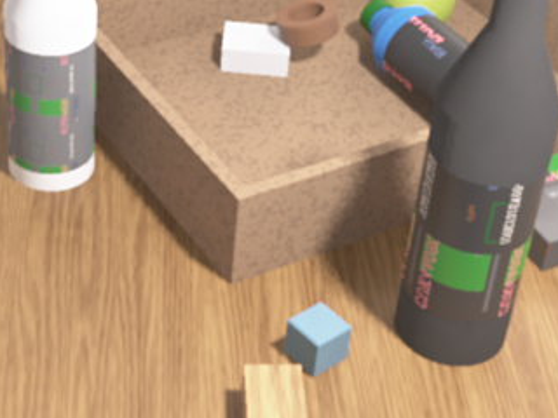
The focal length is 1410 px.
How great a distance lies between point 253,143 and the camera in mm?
1091

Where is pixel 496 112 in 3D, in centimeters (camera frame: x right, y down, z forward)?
(12.5, -5.5, 80.4)

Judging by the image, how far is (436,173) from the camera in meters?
0.847

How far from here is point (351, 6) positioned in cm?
126.8

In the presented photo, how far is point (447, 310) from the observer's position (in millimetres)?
895

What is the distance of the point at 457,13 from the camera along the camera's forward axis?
1.275 m

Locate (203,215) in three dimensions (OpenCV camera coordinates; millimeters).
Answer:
(-52, 4, 973)

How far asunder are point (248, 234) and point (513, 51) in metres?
0.240

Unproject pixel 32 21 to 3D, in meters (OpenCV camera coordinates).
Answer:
(-0.166, -0.126, 0.942)

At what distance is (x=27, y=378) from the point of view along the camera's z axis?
0.882 meters

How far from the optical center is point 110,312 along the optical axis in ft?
3.067

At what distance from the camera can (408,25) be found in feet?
3.725

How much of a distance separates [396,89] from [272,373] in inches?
14.83

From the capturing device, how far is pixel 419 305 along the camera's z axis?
2.977ft
